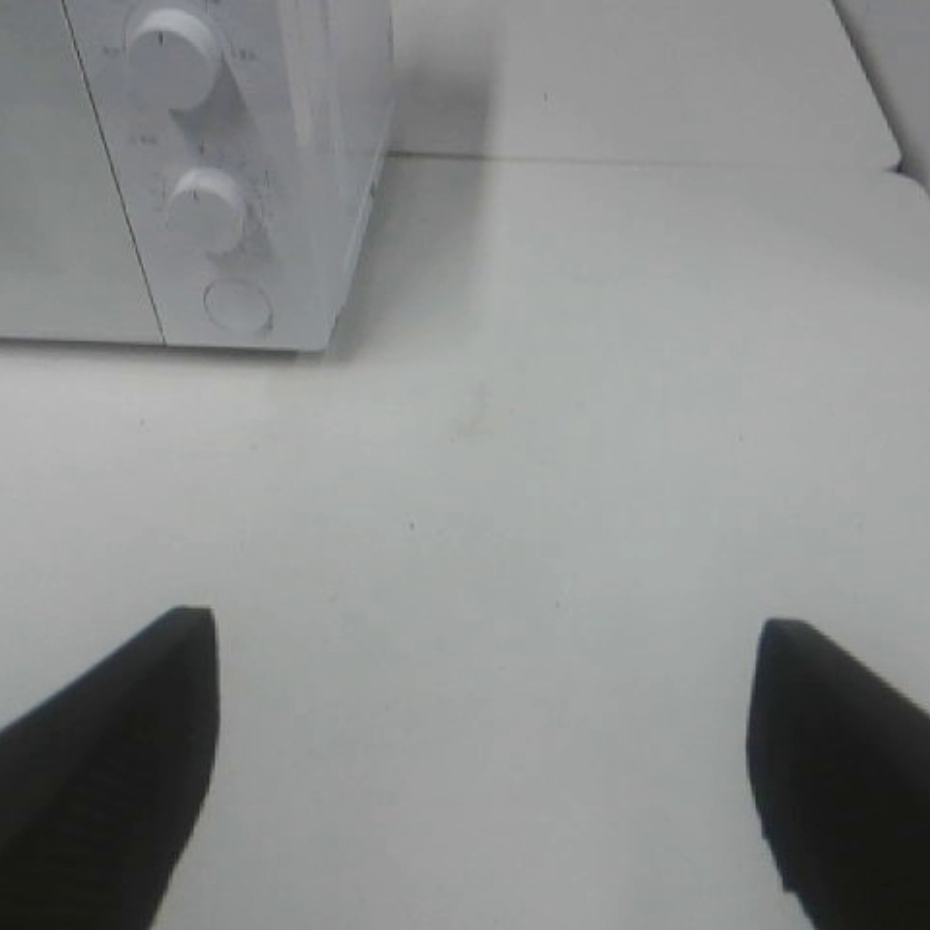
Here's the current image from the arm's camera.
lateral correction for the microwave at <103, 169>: 0.181 m to the left.
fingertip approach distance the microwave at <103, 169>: 0.387 m.
